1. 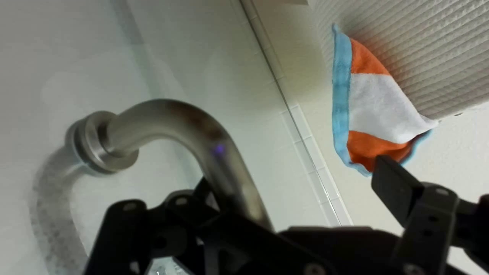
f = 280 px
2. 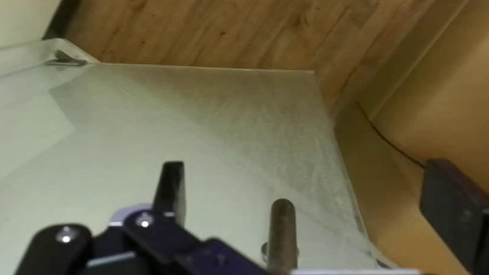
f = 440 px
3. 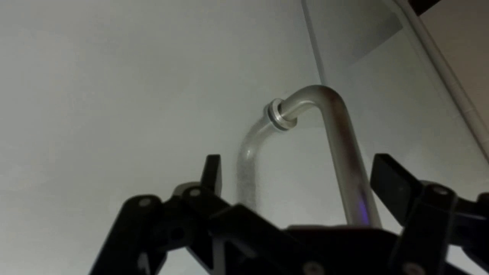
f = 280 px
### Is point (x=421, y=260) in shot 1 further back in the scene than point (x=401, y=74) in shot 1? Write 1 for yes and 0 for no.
0

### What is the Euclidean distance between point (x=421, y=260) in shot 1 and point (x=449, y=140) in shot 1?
95.1cm

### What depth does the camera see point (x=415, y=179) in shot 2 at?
66.4cm

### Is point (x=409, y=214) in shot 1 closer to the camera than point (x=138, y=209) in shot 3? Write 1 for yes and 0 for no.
0

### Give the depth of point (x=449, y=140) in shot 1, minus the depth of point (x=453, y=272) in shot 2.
21.1cm

